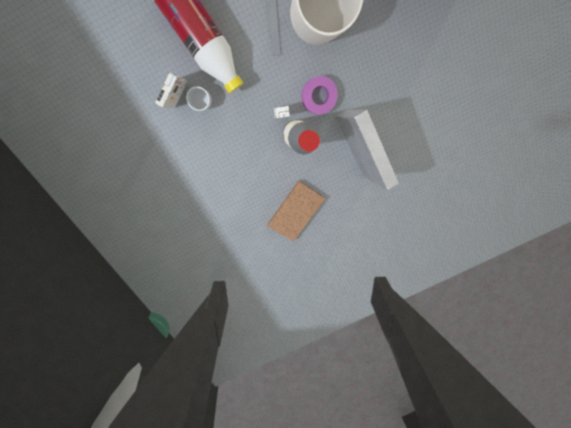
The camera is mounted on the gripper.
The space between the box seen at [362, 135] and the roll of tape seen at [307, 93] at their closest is 1.8 cm.
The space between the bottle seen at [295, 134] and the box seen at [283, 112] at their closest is 1.2 cm.
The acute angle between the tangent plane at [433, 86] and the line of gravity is 90 deg.
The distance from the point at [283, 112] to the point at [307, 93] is 6.3 cm.
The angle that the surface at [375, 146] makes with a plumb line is 90 deg.
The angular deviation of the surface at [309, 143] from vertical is 90 deg.
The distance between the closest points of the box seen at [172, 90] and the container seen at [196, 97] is 1.3 cm.
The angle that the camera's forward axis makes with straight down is 21 deg.
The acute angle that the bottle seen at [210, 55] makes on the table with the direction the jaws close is 57 deg.
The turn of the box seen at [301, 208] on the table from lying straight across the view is 55 deg.
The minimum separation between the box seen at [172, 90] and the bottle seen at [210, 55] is 3.4 cm.
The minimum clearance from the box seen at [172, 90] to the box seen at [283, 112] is 15.5 cm.
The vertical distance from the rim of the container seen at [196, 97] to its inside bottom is 2.7 cm.
